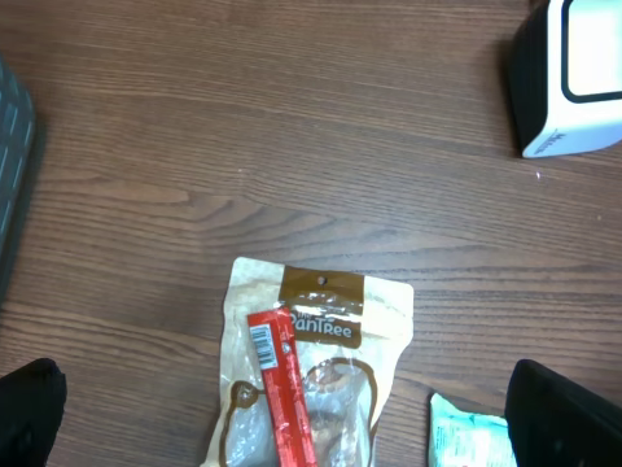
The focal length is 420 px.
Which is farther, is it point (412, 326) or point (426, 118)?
point (426, 118)

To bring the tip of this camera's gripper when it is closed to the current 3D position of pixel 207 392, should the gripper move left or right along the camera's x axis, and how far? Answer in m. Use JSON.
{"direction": "left", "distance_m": 0.077}

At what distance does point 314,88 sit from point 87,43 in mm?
222

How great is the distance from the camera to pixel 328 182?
0.38 m

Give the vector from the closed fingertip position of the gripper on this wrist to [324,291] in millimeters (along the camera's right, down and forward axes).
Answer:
(19, 13, 253)

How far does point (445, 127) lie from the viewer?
0.40m

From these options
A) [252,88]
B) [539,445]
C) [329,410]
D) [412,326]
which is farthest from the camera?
[252,88]

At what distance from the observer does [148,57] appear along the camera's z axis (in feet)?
1.28

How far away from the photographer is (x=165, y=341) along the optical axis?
1.130 feet

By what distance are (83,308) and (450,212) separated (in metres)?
0.33

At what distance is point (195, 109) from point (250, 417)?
0.888 feet

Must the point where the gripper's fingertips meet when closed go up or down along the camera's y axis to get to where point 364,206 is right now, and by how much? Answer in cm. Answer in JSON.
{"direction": "up", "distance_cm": 5.8}

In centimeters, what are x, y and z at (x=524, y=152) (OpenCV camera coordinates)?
(19.0, -7.2, 38.9)

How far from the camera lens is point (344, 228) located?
1.232 feet

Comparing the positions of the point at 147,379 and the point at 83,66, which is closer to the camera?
the point at 147,379

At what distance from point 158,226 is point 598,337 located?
39.3 cm

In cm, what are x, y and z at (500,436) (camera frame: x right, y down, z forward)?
(14.6, 15.6, 33.3)

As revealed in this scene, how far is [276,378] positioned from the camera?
31.5 centimetres

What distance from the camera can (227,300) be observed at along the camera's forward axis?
1.146 feet

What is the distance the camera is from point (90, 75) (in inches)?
14.99

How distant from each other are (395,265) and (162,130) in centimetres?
24.3

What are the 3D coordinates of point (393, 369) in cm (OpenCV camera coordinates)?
(6.7, 11.1, 35.0)

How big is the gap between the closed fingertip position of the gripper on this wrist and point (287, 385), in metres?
0.23

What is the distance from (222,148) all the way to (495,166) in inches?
9.88

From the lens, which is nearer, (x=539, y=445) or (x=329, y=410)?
(x=539, y=445)

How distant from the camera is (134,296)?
0.35 metres

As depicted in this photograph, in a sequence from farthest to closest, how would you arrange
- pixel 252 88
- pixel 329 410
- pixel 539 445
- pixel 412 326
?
1. pixel 252 88
2. pixel 412 326
3. pixel 329 410
4. pixel 539 445
